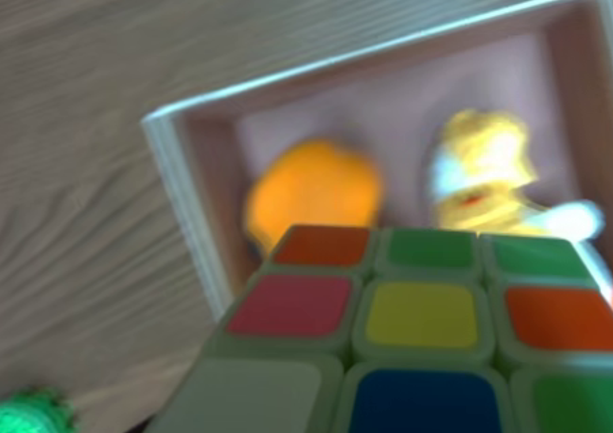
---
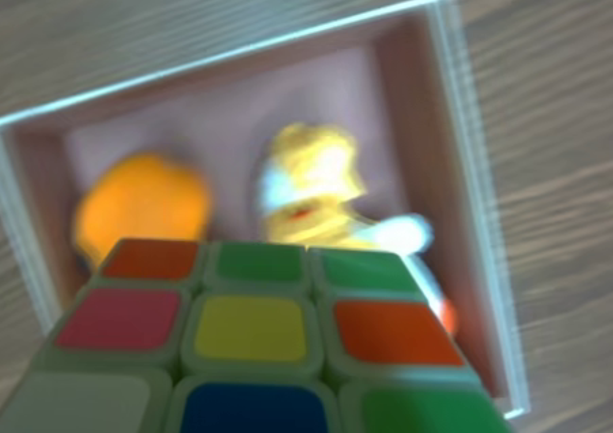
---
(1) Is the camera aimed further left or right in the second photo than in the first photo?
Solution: right
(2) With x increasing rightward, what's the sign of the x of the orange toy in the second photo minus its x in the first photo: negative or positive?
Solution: negative
